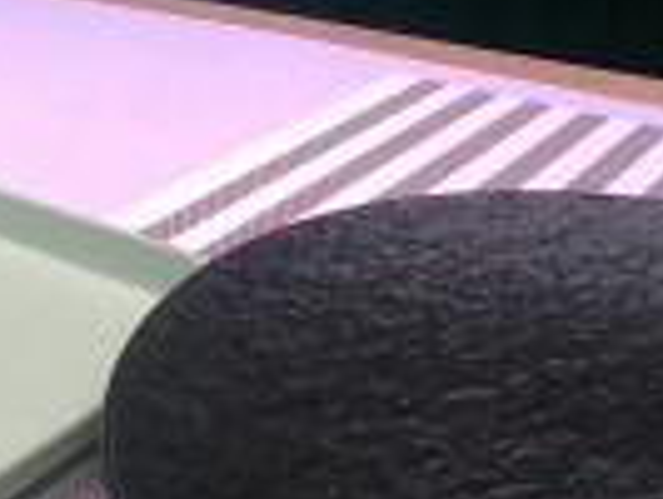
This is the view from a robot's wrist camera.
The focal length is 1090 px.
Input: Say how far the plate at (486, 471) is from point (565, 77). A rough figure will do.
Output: Best guess: 344 mm.
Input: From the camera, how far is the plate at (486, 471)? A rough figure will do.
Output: About 220 mm from the camera.
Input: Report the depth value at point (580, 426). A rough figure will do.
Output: Its depth is about 236 mm.
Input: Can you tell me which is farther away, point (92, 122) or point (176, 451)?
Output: That would be point (92, 122).
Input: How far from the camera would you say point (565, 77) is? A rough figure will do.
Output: Around 532 mm.
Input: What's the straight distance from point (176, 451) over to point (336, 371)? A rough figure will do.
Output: Around 53 mm, point to point.
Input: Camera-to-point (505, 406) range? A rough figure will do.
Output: Approximately 241 mm.
